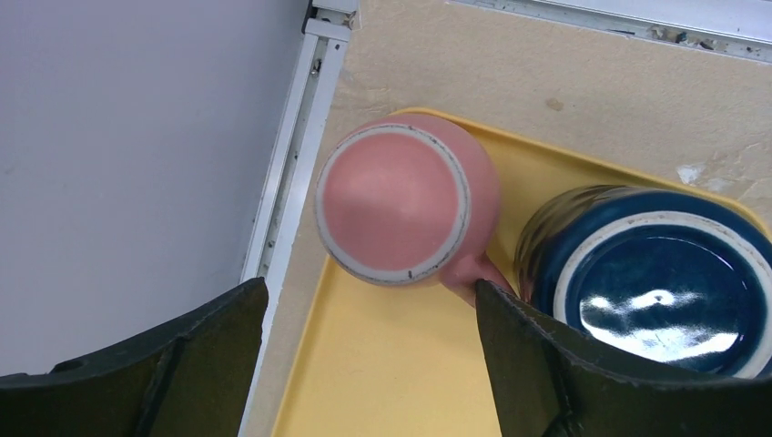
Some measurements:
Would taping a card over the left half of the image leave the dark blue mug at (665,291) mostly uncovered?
Yes
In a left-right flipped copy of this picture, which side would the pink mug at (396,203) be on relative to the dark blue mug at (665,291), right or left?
Right
